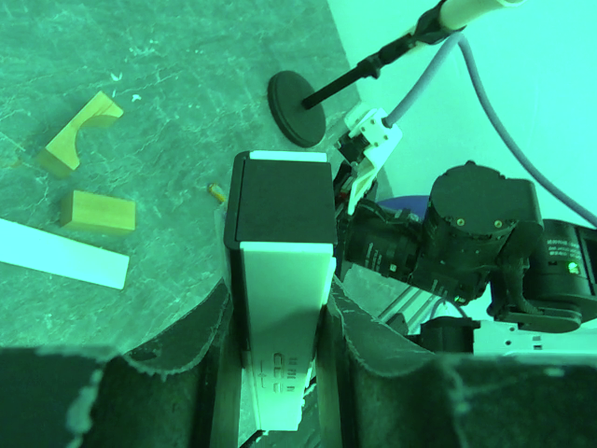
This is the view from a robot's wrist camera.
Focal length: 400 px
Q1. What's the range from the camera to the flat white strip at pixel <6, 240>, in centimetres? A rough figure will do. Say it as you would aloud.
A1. Twenty-seven centimetres

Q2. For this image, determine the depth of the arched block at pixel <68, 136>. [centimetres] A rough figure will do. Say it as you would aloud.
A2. Thirty centimetres

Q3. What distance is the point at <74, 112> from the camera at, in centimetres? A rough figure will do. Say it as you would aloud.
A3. Thirty-three centimetres

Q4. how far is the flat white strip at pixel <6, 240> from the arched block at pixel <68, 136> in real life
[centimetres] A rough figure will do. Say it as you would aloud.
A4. Nine centimetres

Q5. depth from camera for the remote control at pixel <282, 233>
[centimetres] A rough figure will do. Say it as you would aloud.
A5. Eight centimetres

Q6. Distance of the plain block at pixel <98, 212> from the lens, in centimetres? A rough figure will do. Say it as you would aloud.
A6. Thirty centimetres

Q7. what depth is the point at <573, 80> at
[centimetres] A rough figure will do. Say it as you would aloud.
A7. Sixty-five centimetres

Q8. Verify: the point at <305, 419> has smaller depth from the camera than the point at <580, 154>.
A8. Yes

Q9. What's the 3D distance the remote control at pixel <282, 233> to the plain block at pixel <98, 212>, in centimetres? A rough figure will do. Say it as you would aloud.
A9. Twenty-seven centimetres

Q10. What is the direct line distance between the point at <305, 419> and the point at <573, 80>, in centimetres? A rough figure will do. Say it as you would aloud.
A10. Sixty-five centimetres

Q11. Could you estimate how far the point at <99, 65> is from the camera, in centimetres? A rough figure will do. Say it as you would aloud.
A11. Thirty-six centimetres

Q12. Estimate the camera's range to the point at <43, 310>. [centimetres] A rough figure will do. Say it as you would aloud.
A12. Twenty-eight centimetres

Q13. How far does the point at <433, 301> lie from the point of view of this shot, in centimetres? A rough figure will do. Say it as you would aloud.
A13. Eighty centimetres

